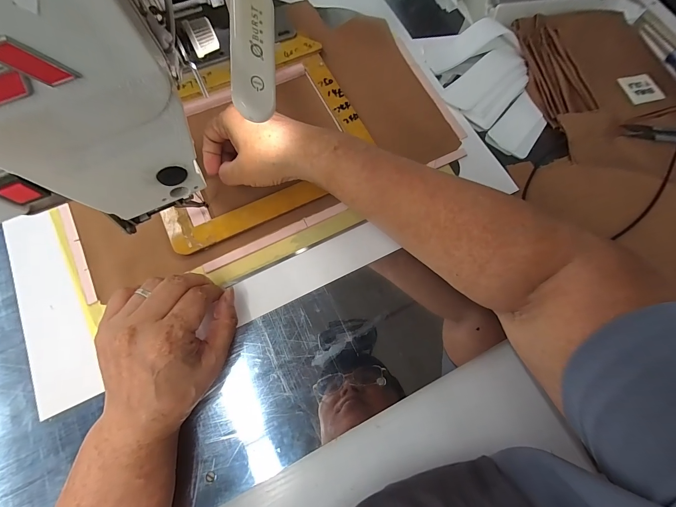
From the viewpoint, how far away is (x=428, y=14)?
0.400m

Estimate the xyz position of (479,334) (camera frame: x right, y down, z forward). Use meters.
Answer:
(0.145, 0.083, 0.299)

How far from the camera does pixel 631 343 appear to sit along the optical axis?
0.508ft

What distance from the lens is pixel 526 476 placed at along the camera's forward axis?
0.192m

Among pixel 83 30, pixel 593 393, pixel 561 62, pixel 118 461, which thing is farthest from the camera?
pixel 561 62

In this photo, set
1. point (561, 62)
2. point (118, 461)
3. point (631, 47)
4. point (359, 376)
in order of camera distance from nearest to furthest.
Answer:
point (118, 461), point (561, 62), point (631, 47), point (359, 376)

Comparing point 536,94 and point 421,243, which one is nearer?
point 421,243

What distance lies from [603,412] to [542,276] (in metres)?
0.082

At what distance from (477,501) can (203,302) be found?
0.231 meters

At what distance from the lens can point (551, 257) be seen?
195mm

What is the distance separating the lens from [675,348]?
14.4 cm

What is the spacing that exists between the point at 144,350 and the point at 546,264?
10.83 inches

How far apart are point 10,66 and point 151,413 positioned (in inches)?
8.24

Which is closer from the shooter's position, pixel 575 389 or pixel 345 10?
pixel 575 389

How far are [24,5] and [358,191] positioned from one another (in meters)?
0.180

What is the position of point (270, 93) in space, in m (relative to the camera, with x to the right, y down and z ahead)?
(-0.045, -0.107, 0.195)

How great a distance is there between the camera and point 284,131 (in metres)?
0.234

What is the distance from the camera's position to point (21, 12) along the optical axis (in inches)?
3.80

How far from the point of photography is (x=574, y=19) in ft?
1.205

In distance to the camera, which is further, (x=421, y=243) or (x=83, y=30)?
(x=421, y=243)

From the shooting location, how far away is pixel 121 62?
119 mm

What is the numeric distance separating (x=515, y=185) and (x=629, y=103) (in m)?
0.199

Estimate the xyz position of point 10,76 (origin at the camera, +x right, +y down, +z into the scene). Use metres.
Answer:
(-0.120, -0.065, 0.108)
